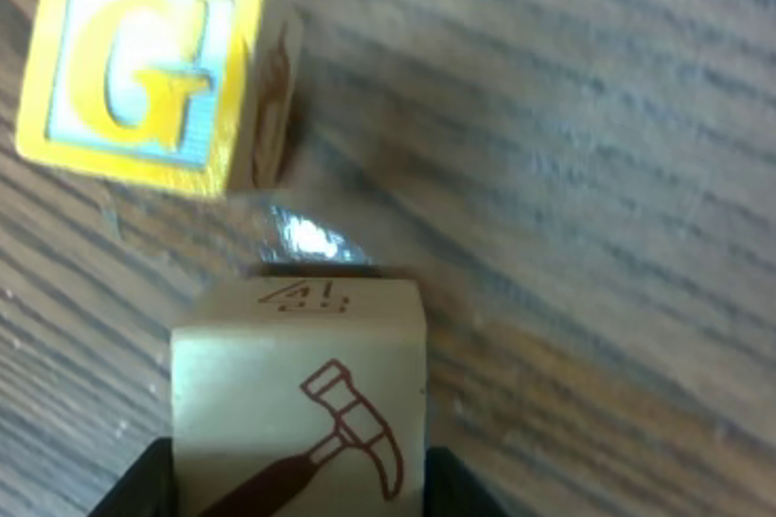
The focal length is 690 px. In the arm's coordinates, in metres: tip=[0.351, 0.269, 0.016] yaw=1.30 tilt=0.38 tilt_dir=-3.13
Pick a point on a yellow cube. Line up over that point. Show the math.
Yellow cube: at (162, 75)
Where the gripper would land: (320, 480)
Gap right in the image ≈ -0.019 m
Gap up in the image ≈ 0.055 m
Image right, in the arm's axes = (cos(yaw), sin(yaw)) = (cos(1.30), sin(1.30)) = (0.267, 0.964)
Image up, in the arm's axes = (-sin(yaw), cos(yaw)) = (-0.964, 0.267)
Move = gap right × image right + gap up × image up = -0.019 × (0.267, 0.964) + 0.055 × (-0.964, 0.267) = (-0.058, -0.004) m
Target = tip + move = (0.351, 0.269) + (-0.058, -0.004) = (0.293, 0.265) m
Length of the move = √((-0.058)² + (-0.004)²) = 0.058 m
Lined up to begin with (within 0.02 m)? 0.058 ≥ 0.02, so no
